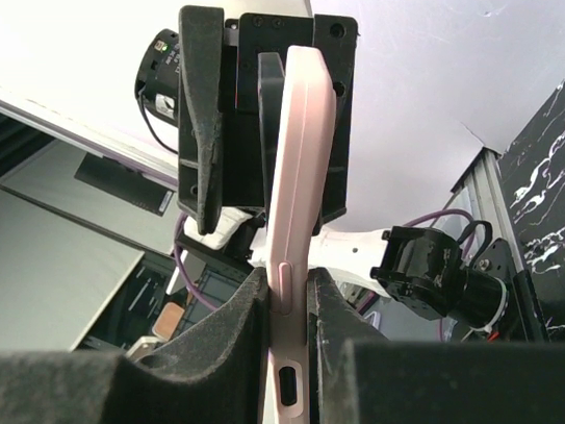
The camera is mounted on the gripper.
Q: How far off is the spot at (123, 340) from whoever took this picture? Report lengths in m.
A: 2.948
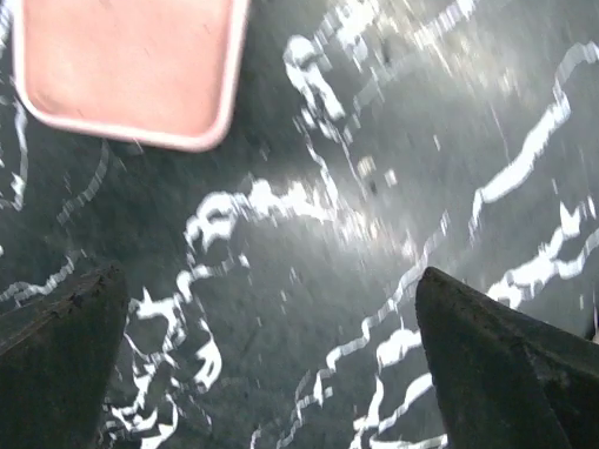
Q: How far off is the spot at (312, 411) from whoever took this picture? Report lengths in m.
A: 0.257
